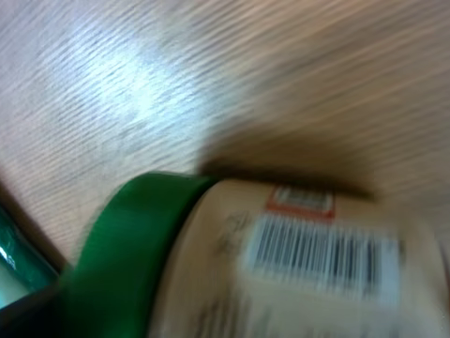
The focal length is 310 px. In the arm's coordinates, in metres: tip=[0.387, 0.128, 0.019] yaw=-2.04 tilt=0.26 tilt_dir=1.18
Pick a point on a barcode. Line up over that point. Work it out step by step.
Barcode: at (340, 258)
Where the gripper would land: (269, 227)
Offset right in the picture ≈ 0.024 m
Offset up in the picture ≈ 0.027 m, ignoring height (the point only appears below the landing spot because of the viewpoint)
Picture right, in the arm's axes = (cos(yaw), sin(yaw)) = (cos(-2.04), sin(-2.04)) = (-0.452, -0.892)
Picture up, in the arm's axes = (-sin(yaw), cos(yaw)) = (0.892, -0.452)
Move = offset right × picture right + offset up × picture up = 0.024 × (-0.452, -0.892) + 0.027 × (0.892, -0.452) = (0.013, -0.034) m
Target = tip + move = (0.387, 0.128) + (0.013, -0.034) = (0.400, 0.094) m
Distance to move = √(0.013² + (-0.034)²) = 0.036 m
Already lined up (within 0.02 m)? 0.036 ≥ 0.02, so no
